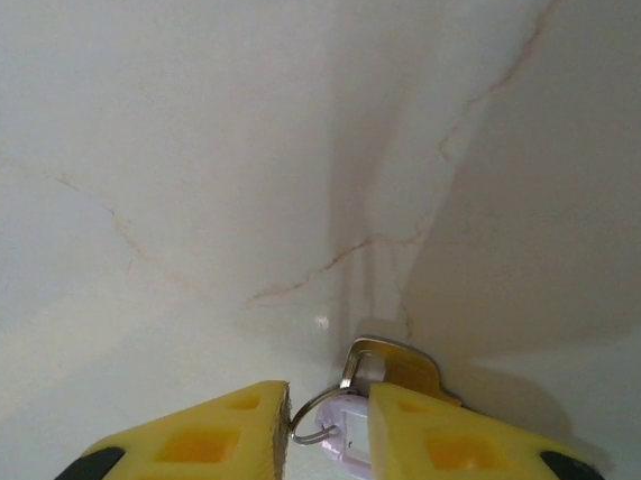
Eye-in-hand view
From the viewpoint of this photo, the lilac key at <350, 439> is four inches away.
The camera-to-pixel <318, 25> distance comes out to three inches.
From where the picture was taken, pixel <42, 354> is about six inches away.
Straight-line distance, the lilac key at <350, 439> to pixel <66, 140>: four inches.
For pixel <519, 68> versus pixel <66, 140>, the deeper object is pixel <66, 140>.
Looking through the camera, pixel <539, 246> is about three inches away.
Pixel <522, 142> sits three inches from the camera.
